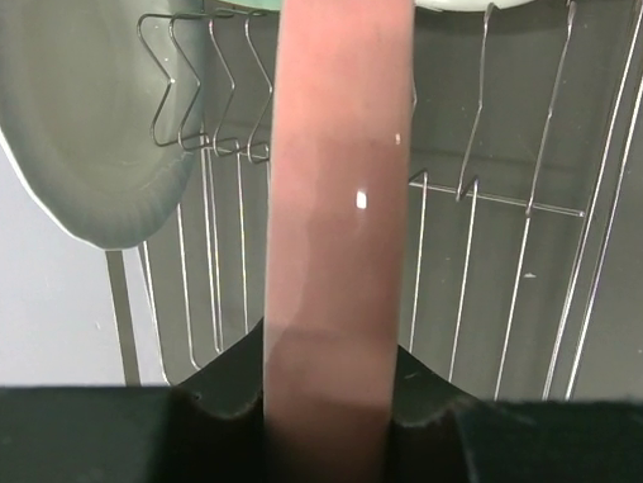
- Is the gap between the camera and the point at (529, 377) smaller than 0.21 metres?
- no
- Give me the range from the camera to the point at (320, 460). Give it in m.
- It's roughly 0.07 metres from the lens.
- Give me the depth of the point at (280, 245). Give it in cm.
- That's 7 centimetres.
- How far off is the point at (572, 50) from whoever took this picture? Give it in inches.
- The camera is 10 inches from the point at (572, 50).
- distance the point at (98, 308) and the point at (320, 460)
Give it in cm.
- roughly 50 centimetres
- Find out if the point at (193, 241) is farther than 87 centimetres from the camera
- no
